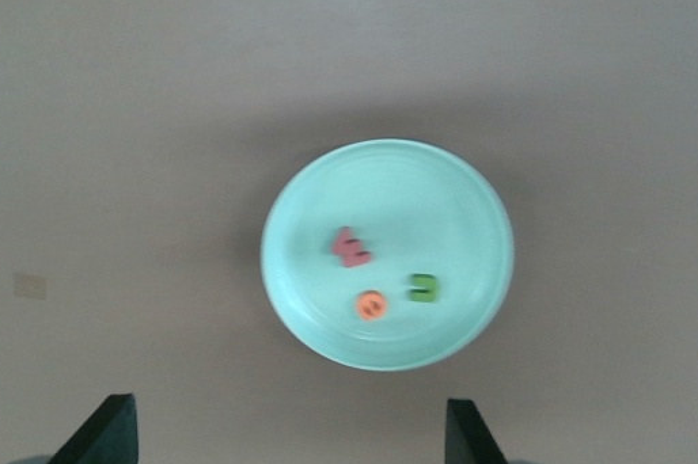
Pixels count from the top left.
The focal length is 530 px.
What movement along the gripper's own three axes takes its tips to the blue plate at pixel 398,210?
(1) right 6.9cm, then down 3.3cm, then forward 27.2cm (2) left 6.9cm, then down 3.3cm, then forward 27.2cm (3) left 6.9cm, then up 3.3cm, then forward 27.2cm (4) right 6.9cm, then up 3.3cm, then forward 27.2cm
4
